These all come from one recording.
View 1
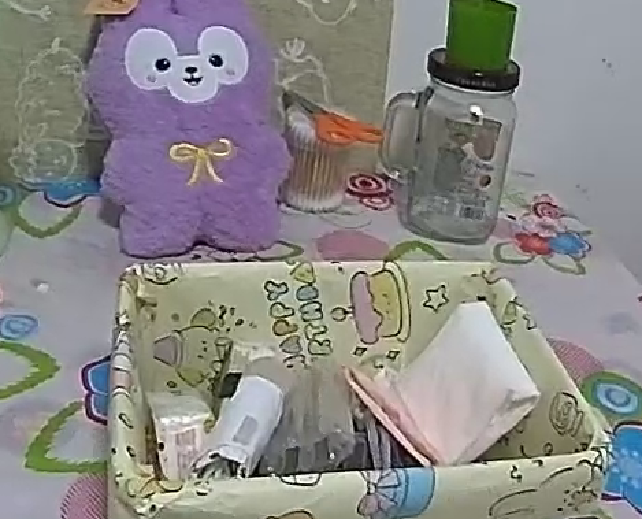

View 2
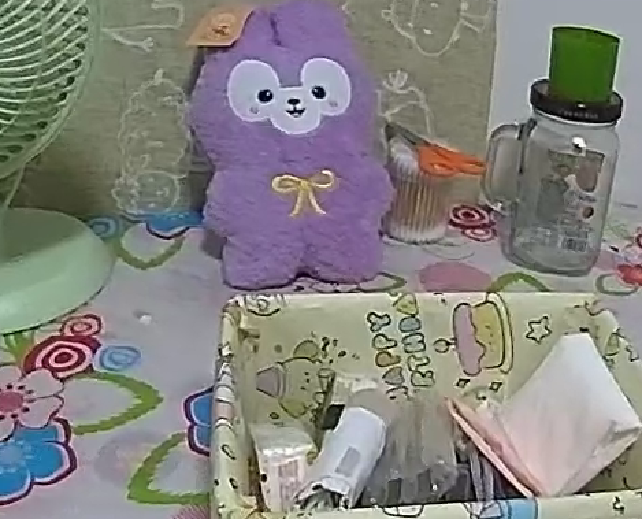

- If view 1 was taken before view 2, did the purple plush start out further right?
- no
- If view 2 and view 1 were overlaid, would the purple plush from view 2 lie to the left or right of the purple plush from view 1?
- right
